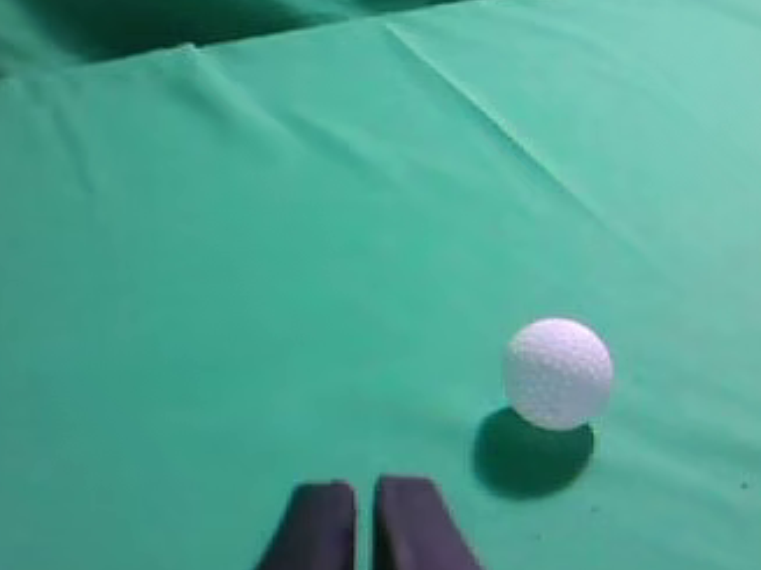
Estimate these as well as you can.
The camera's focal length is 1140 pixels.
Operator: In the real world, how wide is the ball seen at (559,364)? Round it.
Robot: 4 cm
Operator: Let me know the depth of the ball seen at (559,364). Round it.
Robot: 40 cm
